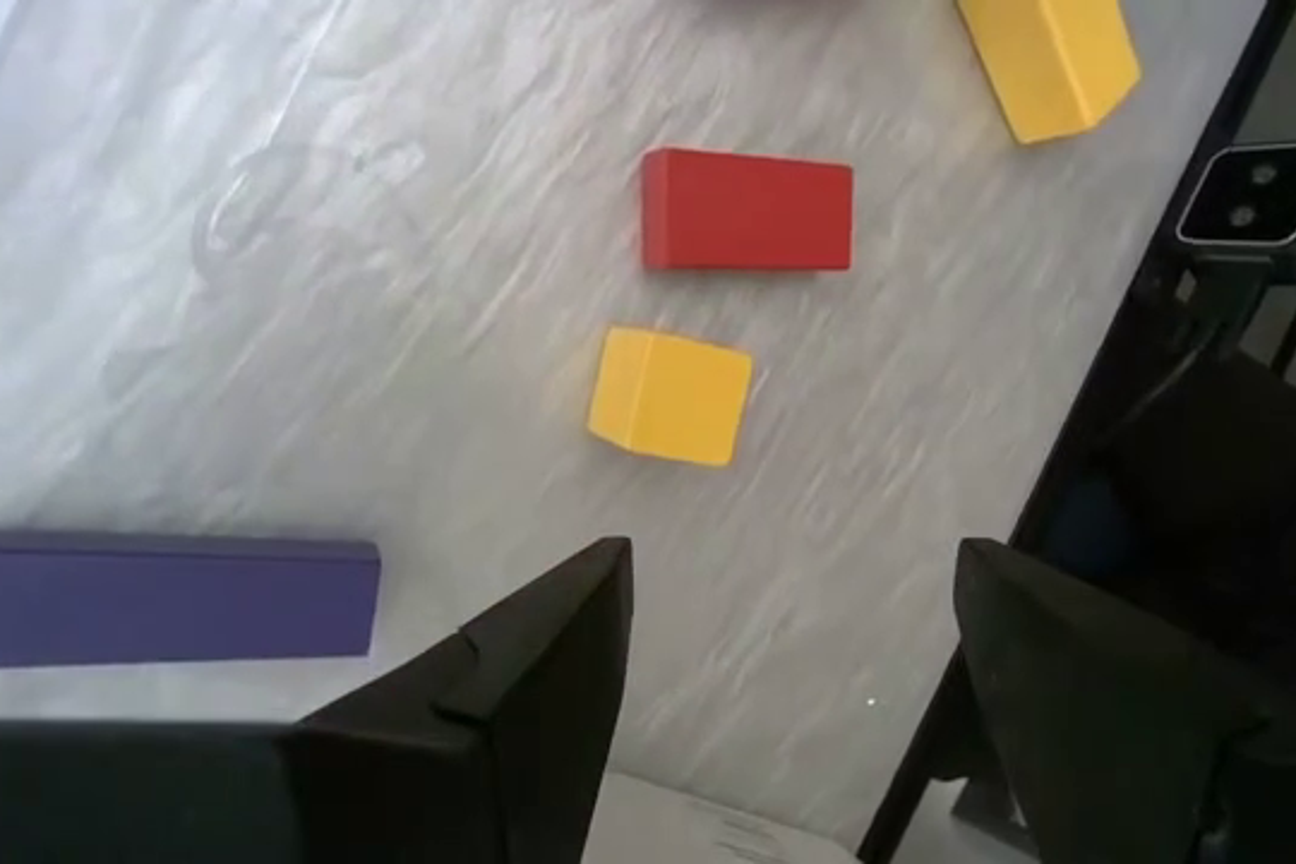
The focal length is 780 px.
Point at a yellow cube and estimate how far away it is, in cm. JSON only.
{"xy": [673, 394], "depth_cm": 19.0}
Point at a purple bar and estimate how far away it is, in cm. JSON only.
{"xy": [162, 598], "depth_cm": 16.2}
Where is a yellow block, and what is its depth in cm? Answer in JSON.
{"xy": [1050, 58], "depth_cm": 23.6}
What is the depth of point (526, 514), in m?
0.213
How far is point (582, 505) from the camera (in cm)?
22.0
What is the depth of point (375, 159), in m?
0.180
